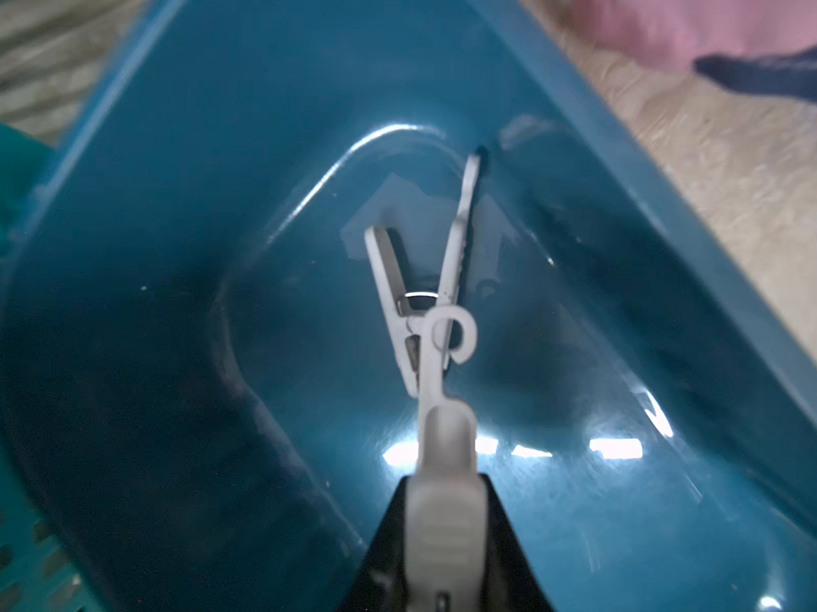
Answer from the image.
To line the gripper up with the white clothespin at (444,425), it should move 0.1 cm to the left and 2.6 cm up.
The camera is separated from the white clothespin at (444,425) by 8.3 cm.
